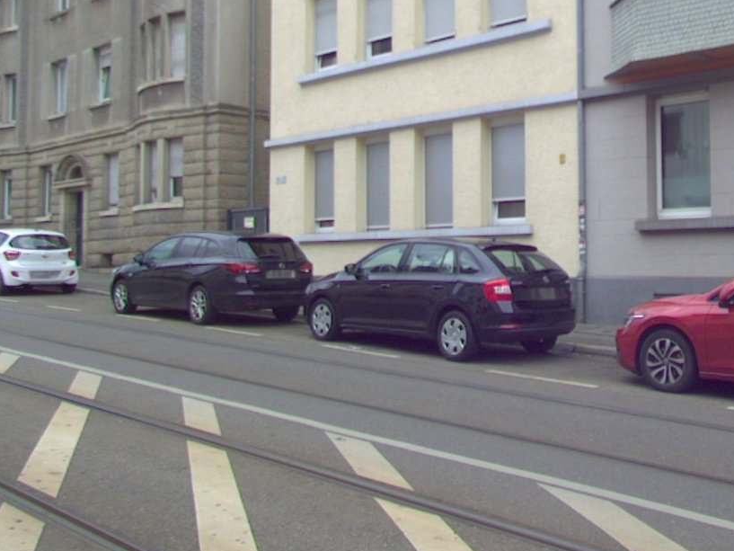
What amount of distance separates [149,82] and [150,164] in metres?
2.10

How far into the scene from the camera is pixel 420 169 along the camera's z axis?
1685 centimetres

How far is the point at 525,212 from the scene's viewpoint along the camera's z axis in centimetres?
1466

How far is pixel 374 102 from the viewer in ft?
57.7

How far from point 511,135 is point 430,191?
2116 millimetres

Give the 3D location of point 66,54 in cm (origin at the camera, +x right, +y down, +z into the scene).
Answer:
(-934, -685, 2956)

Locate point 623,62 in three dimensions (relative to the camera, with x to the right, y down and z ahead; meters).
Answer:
(3.77, -3.04, 12.63)

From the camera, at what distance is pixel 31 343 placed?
39.7 ft

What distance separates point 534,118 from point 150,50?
13801 millimetres

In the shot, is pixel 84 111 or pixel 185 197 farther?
pixel 84 111

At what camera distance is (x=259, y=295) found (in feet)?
46.6

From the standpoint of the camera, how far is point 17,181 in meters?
32.0

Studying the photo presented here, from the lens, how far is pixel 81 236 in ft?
95.3

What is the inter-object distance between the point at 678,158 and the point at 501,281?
15.3ft

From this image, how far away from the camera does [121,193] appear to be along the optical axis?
26.6 m

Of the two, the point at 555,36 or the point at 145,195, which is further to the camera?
the point at 145,195

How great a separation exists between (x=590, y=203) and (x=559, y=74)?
216cm

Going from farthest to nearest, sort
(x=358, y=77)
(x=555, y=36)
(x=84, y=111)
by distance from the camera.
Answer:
(x=84, y=111) → (x=358, y=77) → (x=555, y=36)

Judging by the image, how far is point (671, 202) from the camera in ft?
42.7

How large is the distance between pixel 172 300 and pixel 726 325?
9.67m

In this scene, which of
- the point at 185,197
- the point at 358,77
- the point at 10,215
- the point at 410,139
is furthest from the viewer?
the point at 10,215

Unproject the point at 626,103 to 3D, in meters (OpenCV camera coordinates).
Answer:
(3.96, -2.53, 13.15)

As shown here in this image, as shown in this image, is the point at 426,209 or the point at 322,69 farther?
the point at 322,69
